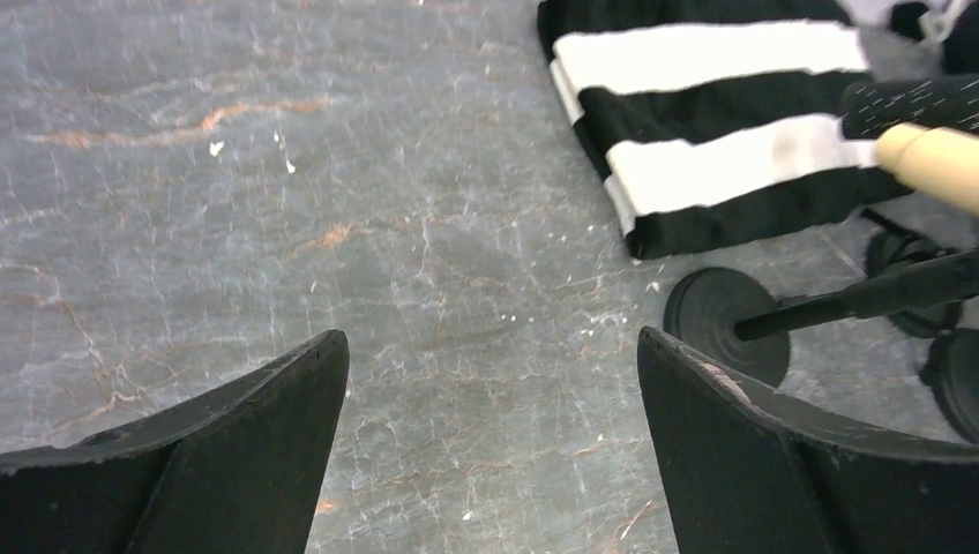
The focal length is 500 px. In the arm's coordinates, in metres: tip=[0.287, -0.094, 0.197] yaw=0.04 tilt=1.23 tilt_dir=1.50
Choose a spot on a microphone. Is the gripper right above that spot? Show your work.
Microphone: pixel (929, 103)
Where the gripper would land: (410, 398)
Gap right in the picture ≈ 0.292 m
Gap up in the picture ≈ 0.168 m
Picture right, in the arm's axes = (cos(yaw), sin(yaw)) = (cos(0.04), sin(0.04)) = (0.999, 0.040)
Picture up, in the arm's axes = (-sin(yaw), cos(yaw)) = (-0.040, 0.999)
Move = gap right × picture right + gap up × picture up = 0.292 × (0.999, 0.040) + 0.168 × (-0.040, 0.999) = (0.285, 0.180) m
Goal = tip + move = (0.287, -0.094) + (0.285, 0.180) = (0.572, 0.086) m
Length of the move = √(0.285² + 0.180²) = 0.337 m
Lined up (within 0.02 m)? 0.337 ≥ 0.02, so no
